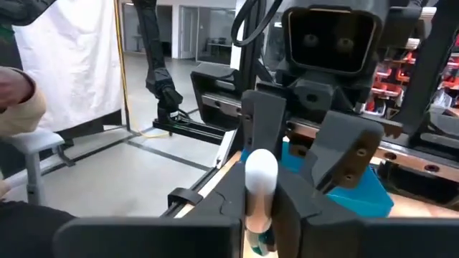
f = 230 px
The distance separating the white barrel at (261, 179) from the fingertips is 2.9cm.
